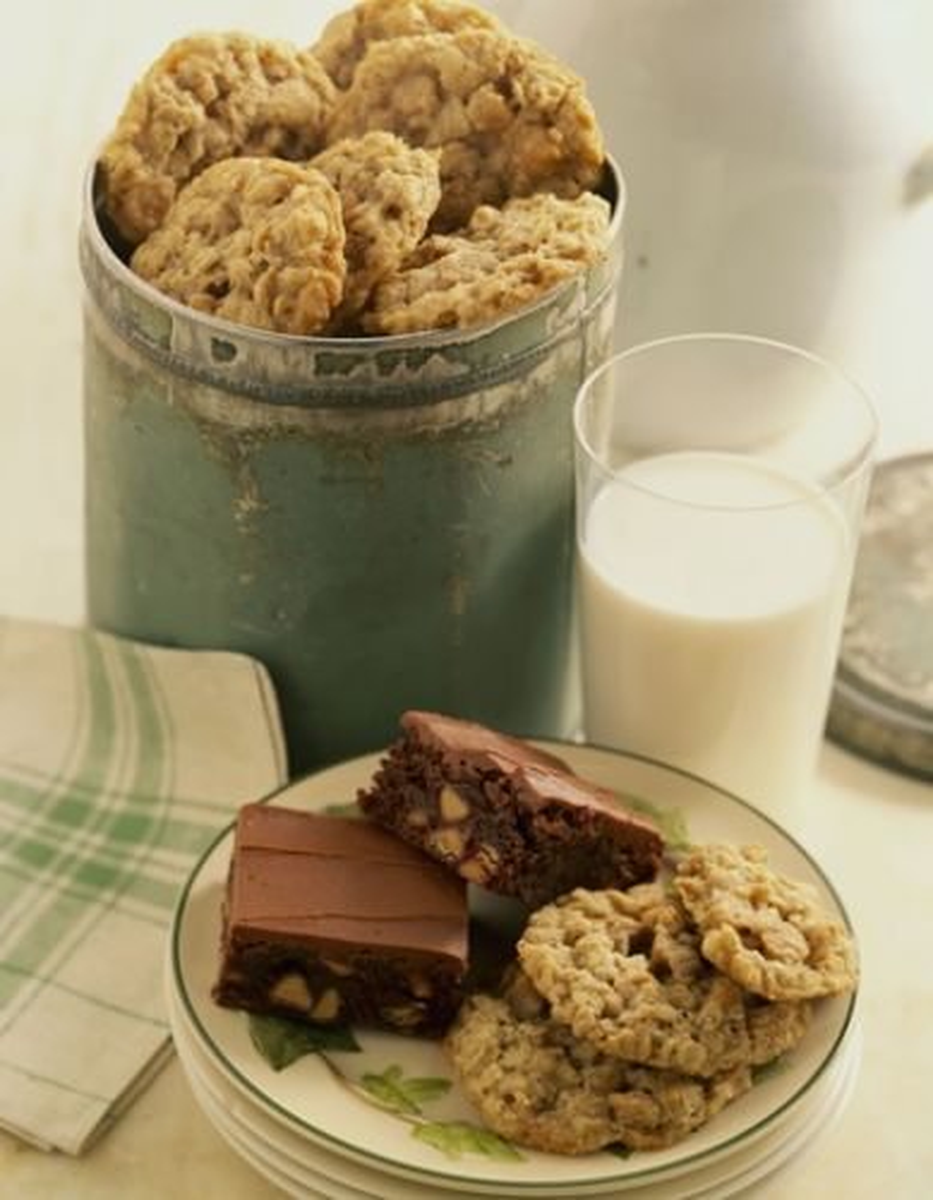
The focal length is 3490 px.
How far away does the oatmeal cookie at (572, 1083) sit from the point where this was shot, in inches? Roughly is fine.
Depth: 34 inches.

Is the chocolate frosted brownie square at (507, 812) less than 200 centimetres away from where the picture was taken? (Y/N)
Y.

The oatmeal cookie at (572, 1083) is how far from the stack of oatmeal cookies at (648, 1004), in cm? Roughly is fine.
Roughly 3 centimetres.

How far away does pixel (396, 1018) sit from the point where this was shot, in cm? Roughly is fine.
Its depth is about 89 centimetres.

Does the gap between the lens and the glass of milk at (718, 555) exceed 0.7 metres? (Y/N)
Y.

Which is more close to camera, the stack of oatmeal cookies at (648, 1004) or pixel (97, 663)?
Closer: the stack of oatmeal cookies at (648, 1004)

